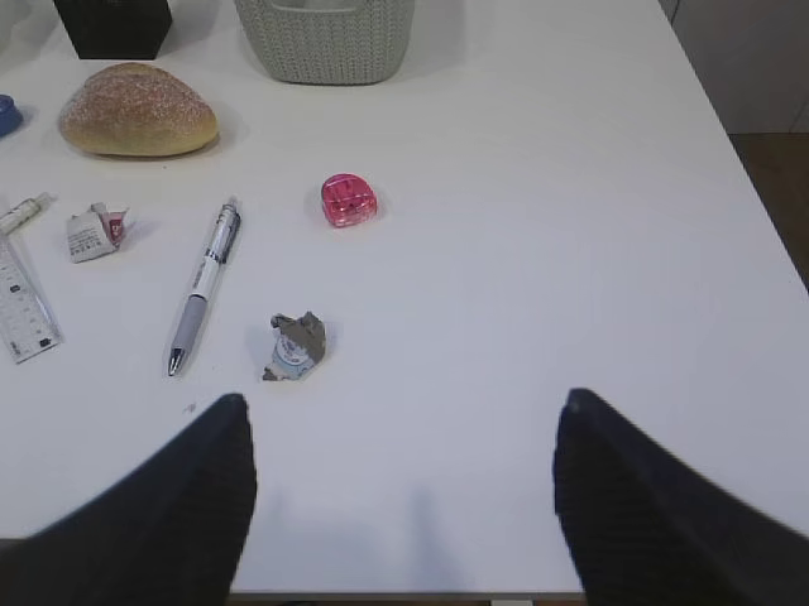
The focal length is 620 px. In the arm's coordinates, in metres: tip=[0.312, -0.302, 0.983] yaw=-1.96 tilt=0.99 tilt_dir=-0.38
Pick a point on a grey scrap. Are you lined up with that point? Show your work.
Grey scrap: pixel (298, 352)
Going straight down, the gripper lands at: (397, 569)
Offset right in the image ≈ -0.057 m
Offset up in the image ≈ 0.115 m
Image right, in the arm's axes = (cos(yaw), sin(yaw)) = (cos(-1.96), sin(-1.96)) = (-0.379, -0.925)
Image up, in the arm's axes = (-sin(yaw), cos(yaw)) = (0.925, -0.379)
Move = offset right × image right + offset up × image up = -0.057 × (-0.379, -0.925) + 0.115 × (0.925, -0.379) = (0.128, 0.009) m
New position = tip + move = (0.312, -0.302) + (0.128, 0.009) = (0.440, -0.293) m
Length of the move = √(0.128² + 0.009²) = 0.128 m
Lined up (within 0.02 m)? 0.128 ≥ 0.02, so no
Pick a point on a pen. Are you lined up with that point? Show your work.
Pen: pixel (229, 220)
Going straight down, the gripper lands at: (397, 569)
Offset right in the image ≈ -0.117 m
Offset up in the image ≈ 0.231 m
Image right, in the arm's axes = (cos(yaw), sin(yaw)) = (cos(-1.96), sin(-1.96)) = (-0.379, -0.925)
Image up, in the arm's axes = (-sin(yaw), cos(yaw)) = (0.925, -0.379)
Move = offset right × image right + offset up × image up = -0.117 × (-0.379, -0.925) + 0.231 × (0.925, -0.379) = (0.258, 0.021) m
New position = tip + move = (0.312, -0.302) + (0.258, 0.021) = (0.570, -0.281) m
Length of the move = √(0.258² + 0.021²) = 0.259 m
Lined up (within 0.02 m)? 0.259 ≥ 0.02, so no
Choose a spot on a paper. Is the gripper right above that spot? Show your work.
Paper: pixel (96, 232)
Going straight down, the gripper lands at: (397, 569)
Offset right in the image ≈ -0.201 m
Offset up in the image ≈ 0.211 m
Image right, in the arm's axes = (cos(yaw), sin(yaw)) = (cos(-1.96), sin(-1.96)) = (-0.379, -0.925)
Image up, in the arm's axes = (-sin(yaw), cos(yaw)) = (0.925, -0.379)
Move = offset right × image right + offset up × image up = -0.201 × (-0.379, -0.925) + 0.211 × (0.925, -0.379) = (0.271, 0.106) m
New position = tip + move = (0.312, -0.302) + (0.271, 0.106) = (0.583, -0.196) m
Length of the move = √(0.271² + 0.106²) = 0.291 m
Lined up (within 0.02 m)? 0.291 ≥ 0.02, so no
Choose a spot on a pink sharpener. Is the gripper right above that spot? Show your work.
Pink sharpener: pixel (349, 198)
Going straight down, the gripper lands at: (397, 569)
Offset right in the image ≈ -0.032 m
Offset up in the image ≈ 0.245 m
Image right, in the arm's axes = (cos(yaw), sin(yaw)) = (cos(-1.96), sin(-1.96)) = (-0.379, -0.925)
Image up, in the arm's axes = (-sin(yaw), cos(yaw)) = (0.925, -0.379)
Move = offset right × image right + offset up × image up = -0.032 × (-0.379, -0.925) + 0.245 × (0.925, -0.379) = (0.239, -0.063) m
New position = tip + move = (0.312, -0.302) + (0.239, -0.063) = (0.551, -0.365) m
Length of the move = √(0.239² + (-0.063)²) = 0.247 m
Lined up (within 0.02 m)? 0.247 ≥ 0.02, so no
